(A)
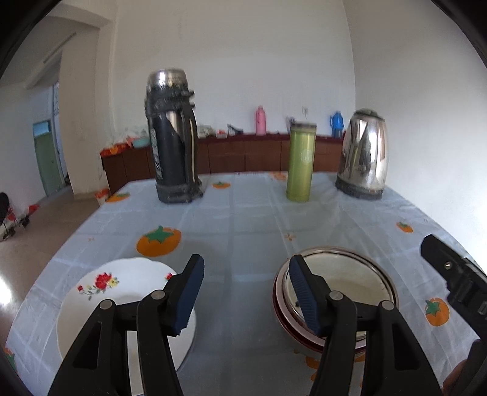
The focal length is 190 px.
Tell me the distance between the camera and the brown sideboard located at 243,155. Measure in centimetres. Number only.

208.2

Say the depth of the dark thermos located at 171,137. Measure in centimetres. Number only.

37.7

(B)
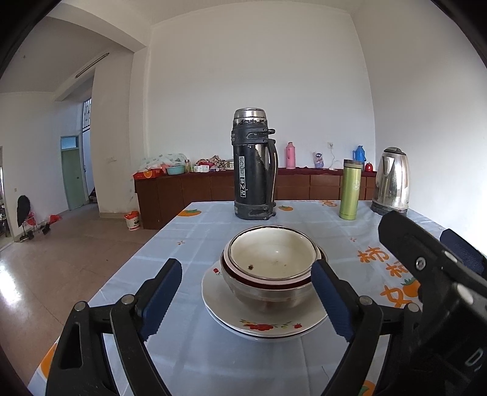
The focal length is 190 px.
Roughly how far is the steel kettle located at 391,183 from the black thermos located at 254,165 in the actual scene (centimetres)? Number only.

49.5

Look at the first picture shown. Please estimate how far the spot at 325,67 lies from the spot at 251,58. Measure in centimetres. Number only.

100.1

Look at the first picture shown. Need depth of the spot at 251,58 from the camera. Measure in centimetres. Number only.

183.1

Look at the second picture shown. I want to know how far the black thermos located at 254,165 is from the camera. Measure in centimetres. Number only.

52.0

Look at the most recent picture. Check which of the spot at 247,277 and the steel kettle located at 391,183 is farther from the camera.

steel kettle located at 391,183

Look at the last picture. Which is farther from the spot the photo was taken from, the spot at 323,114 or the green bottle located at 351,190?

spot at 323,114

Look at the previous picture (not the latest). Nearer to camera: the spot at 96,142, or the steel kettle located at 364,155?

steel kettle located at 364,155

